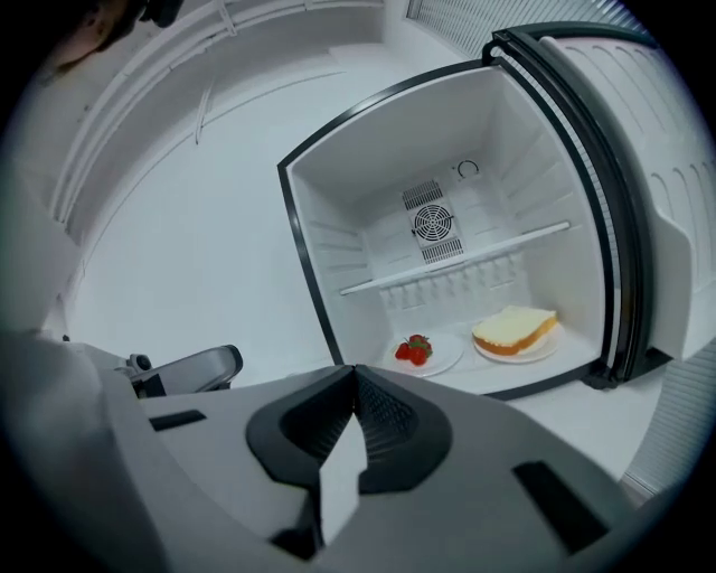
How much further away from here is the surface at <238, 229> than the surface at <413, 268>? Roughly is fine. 19 centimeters
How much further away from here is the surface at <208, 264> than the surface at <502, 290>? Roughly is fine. 27 centimeters
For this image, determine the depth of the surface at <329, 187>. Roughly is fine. 32 centimeters
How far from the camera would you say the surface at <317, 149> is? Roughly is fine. 22 centimeters
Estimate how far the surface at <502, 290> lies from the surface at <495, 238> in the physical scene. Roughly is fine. 11 centimeters
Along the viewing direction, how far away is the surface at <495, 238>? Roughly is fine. 30 centimeters
